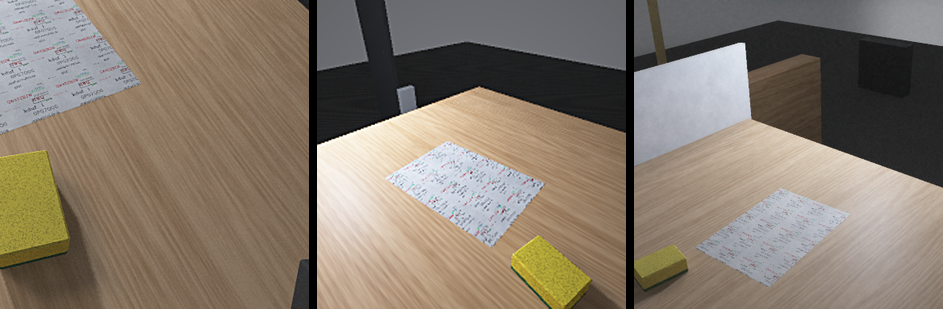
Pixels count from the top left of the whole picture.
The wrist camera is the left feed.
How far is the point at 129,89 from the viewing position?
469 millimetres

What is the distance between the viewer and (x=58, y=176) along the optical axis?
1.234 feet

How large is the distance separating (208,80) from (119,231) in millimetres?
255

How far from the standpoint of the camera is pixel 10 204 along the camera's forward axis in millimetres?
311

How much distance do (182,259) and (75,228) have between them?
0.106 m

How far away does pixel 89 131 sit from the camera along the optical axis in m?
0.417

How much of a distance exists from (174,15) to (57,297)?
0.439m

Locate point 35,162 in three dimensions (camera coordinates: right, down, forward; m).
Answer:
(-0.111, 0.007, 0.340)

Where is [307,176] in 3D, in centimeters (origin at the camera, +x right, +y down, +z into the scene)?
(17.7, 2.6, 46.4)

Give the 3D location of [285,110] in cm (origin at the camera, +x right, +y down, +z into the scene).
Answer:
(17.1, -5.8, 51.9)

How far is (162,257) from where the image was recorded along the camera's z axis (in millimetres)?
359

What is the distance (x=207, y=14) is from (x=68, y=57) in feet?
0.812

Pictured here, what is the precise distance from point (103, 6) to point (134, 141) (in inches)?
9.56

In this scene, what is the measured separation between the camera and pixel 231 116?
1.599ft

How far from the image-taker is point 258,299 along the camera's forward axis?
1.191 feet

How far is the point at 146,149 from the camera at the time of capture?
0.424m

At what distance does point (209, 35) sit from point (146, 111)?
0.191 meters

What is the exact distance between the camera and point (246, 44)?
0.580 m
